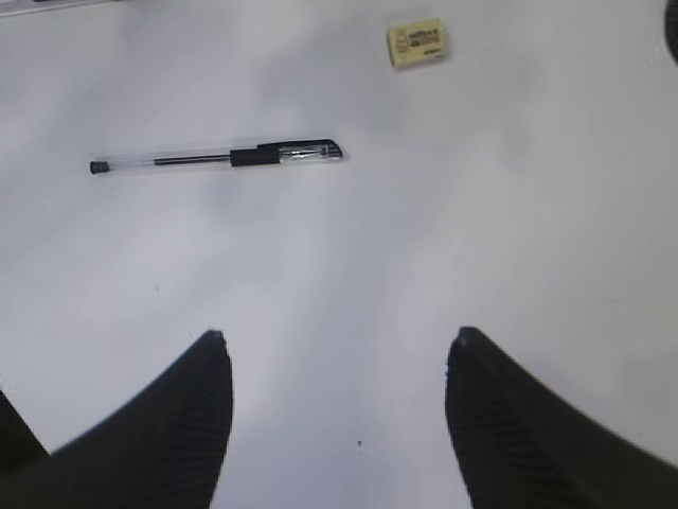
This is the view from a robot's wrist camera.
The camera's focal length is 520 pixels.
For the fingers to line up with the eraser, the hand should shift 53 mm to the right.
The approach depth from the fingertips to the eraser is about 233 mm.
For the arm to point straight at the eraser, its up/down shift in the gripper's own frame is 49 mm up.
